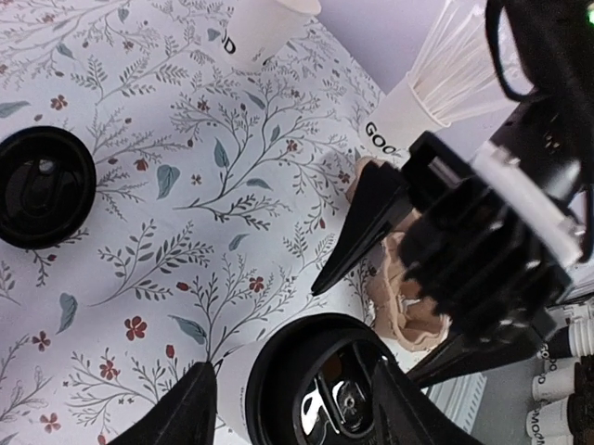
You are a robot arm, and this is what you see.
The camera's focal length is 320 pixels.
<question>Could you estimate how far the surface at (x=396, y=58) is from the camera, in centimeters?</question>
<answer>~53.2 centimeters</answer>
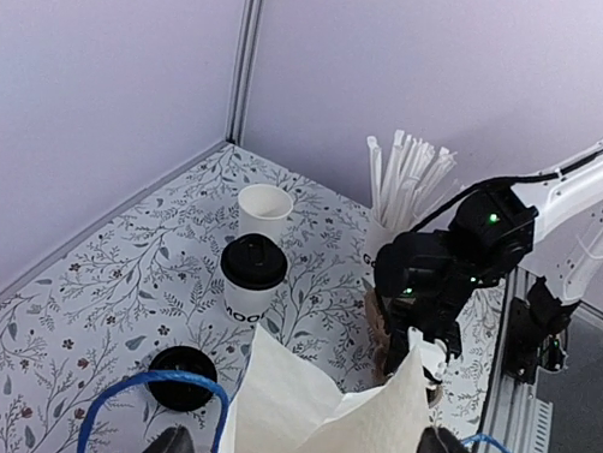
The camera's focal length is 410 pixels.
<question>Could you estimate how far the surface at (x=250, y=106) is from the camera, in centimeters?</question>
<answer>~96.9 centimeters</answer>
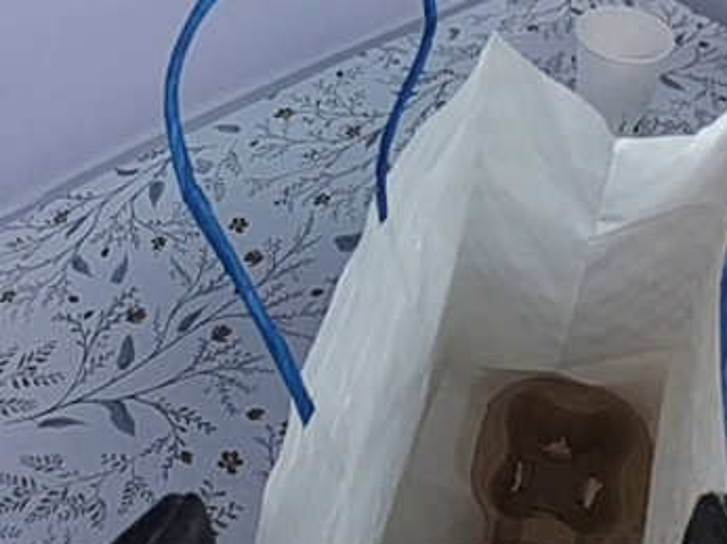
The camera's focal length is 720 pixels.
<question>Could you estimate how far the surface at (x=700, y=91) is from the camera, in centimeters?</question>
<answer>~66.9 centimeters</answer>
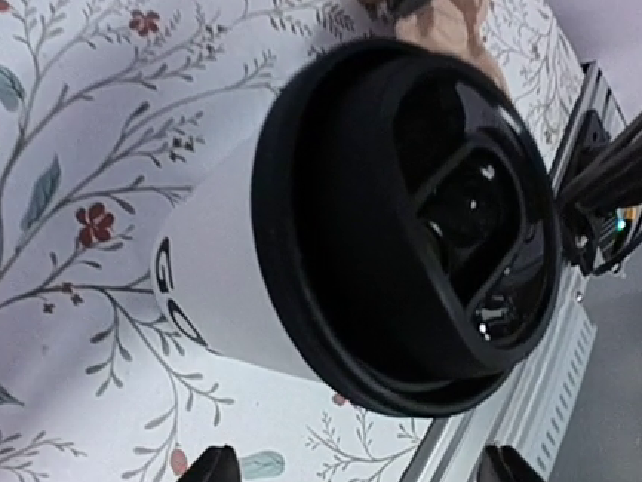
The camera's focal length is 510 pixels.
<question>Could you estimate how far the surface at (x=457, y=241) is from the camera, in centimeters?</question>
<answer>~9.9 centimeters</answer>
